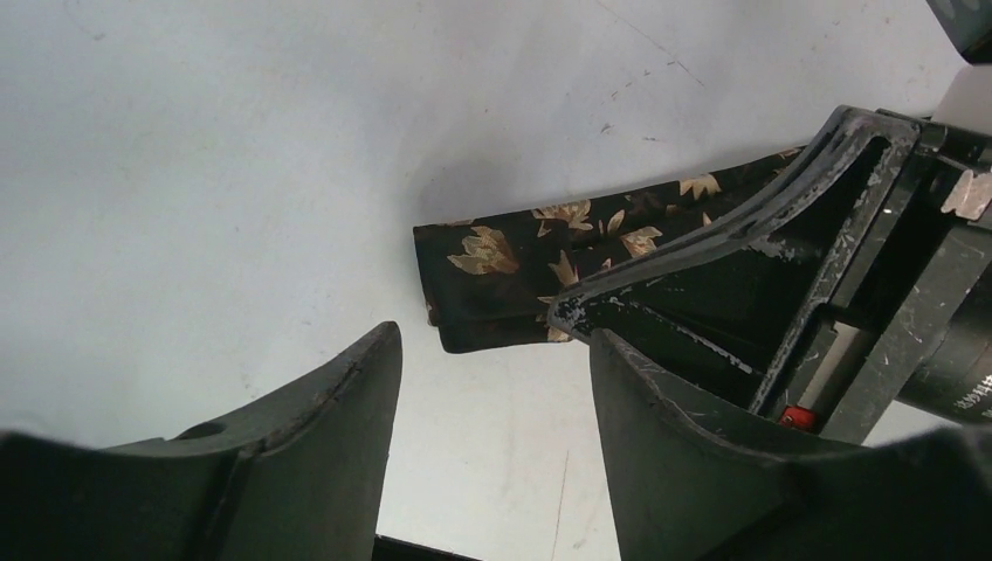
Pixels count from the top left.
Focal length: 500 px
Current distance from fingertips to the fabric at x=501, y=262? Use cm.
About 8.2 cm straight-line.
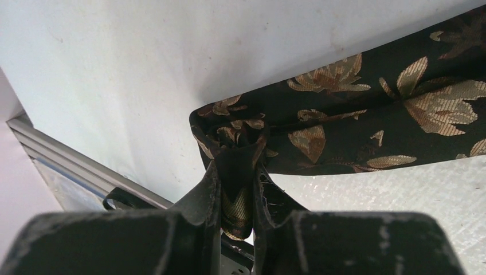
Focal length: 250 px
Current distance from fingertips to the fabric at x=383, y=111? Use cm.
About 8.2 cm straight-line.
